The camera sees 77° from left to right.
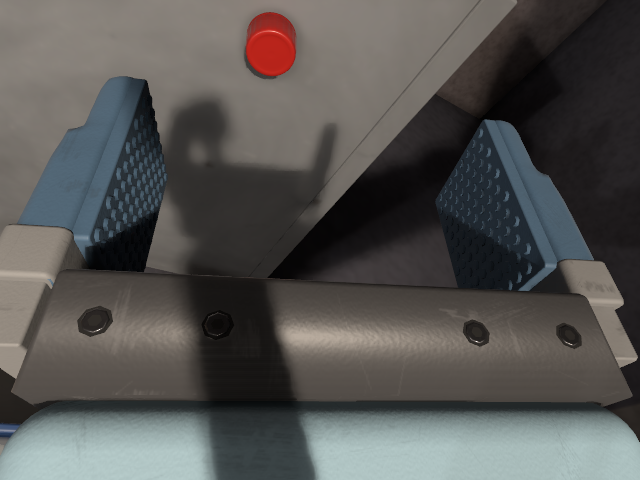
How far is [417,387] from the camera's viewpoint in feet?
0.203

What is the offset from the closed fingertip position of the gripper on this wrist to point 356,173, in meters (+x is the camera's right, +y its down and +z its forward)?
(0.037, -0.037, 0.267)

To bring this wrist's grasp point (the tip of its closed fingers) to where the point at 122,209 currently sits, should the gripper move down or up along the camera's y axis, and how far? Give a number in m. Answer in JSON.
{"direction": "down", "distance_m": 0.022}

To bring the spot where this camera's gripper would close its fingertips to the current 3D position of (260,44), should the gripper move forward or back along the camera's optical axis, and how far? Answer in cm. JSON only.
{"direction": "forward", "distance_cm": 13.6}

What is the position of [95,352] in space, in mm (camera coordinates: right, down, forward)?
(-32, 16, 57)

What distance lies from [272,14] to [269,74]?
0.037 meters

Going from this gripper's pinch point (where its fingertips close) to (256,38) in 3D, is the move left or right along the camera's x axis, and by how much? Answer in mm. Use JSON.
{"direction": "left", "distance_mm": 40}

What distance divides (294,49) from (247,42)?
0.031 metres

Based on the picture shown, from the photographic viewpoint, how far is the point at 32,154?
359 mm

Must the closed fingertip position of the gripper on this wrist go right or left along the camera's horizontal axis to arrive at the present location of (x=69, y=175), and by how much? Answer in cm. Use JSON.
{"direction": "left", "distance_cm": 5.0}

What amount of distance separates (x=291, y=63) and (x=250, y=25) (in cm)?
3.6

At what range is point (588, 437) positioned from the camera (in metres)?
0.061

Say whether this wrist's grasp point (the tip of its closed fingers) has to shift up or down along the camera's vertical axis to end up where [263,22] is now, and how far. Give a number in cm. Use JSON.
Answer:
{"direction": "up", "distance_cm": 11.3}

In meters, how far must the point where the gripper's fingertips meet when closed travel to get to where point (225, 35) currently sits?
0.200

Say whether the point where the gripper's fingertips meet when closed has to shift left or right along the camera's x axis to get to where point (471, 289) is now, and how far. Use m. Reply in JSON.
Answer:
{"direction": "right", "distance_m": 0.029}

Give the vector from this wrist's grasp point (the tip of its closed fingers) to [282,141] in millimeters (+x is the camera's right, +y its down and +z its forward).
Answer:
(-32, -59, 230)

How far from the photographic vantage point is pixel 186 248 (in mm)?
486

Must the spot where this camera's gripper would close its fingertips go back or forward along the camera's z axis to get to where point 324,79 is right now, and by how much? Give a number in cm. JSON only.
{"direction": "forward", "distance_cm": 18.3}

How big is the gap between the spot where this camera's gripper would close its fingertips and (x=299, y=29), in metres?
0.191

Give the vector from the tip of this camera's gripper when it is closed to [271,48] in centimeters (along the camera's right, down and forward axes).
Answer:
(-3.1, -9.8, 13.8)
